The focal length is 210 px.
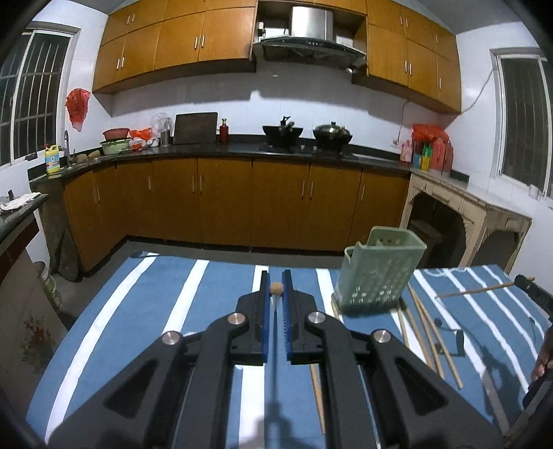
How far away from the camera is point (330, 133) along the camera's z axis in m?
1.46

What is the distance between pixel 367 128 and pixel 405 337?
197.3 centimetres

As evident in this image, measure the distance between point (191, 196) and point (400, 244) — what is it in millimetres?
1417

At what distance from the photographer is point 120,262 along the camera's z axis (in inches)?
52.14

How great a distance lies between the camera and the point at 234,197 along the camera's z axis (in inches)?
57.52

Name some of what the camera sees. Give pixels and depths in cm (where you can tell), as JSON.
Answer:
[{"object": "chopstick", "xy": [276, 287]}, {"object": "desk", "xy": [144, 311], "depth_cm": 29.6}, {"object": "holder", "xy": [377, 273], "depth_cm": 30.3}]

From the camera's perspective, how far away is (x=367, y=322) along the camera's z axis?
0.33 metres

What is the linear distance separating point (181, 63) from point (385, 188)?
1881mm

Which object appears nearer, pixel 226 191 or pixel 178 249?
pixel 226 191

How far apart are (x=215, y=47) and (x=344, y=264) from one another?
1.75 metres

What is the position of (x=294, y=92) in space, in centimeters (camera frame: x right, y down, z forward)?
(16.8, -119.8, 164.1)

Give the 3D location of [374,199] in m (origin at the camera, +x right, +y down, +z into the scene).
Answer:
(0.738, -0.190, 1.465)

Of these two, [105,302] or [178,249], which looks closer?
[105,302]

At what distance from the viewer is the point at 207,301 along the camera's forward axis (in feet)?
1.14

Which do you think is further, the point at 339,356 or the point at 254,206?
the point at 254,206

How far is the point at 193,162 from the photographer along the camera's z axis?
134.5 centimetres

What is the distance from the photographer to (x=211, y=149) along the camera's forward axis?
1.41 m

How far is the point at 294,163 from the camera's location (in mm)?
1367
